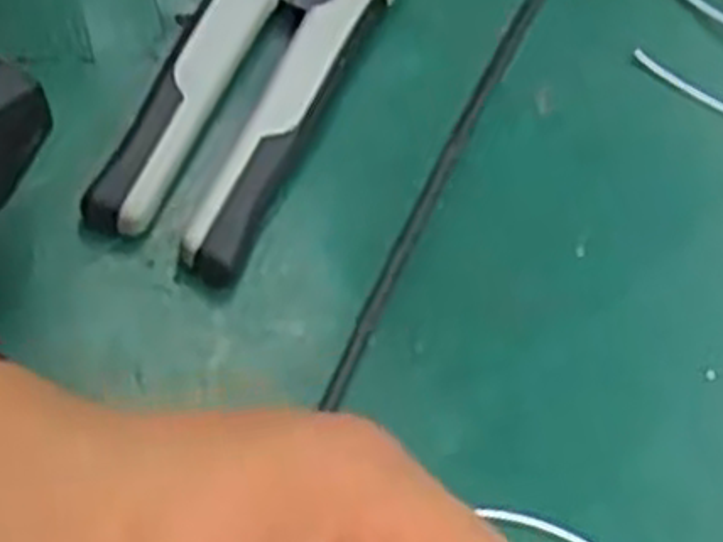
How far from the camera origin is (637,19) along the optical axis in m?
0.40

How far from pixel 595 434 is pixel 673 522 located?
30 millimetres

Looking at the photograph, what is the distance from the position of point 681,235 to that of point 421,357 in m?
0.09

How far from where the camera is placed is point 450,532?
207 mm

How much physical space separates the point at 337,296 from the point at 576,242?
0.07 m

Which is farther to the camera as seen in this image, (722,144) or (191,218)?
(722,144)

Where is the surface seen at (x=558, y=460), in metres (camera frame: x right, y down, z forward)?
(0.053, 0.051, 0.348)

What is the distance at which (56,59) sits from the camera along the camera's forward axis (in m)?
0.36

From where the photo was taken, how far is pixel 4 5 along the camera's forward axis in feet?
1.20

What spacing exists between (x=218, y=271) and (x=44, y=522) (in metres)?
0.13

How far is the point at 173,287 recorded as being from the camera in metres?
0.34

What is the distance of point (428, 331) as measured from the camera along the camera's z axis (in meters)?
0.35

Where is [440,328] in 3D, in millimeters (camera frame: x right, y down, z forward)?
(22, 16, 356)

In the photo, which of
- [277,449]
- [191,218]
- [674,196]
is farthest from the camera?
[674,196]

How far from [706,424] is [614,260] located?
0.174 ft

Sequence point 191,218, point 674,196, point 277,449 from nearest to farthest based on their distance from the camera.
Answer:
1. point 277,449
2. point 191,218
3. point 674,196

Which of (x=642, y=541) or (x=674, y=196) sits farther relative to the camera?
(x=674, y=196)

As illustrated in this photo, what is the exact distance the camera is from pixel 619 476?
34.7cm

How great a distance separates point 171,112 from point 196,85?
12 mm

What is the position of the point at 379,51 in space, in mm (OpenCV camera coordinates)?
(5, -67, 380)

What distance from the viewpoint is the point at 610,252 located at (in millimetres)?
373

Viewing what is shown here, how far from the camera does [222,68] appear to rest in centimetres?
36.4
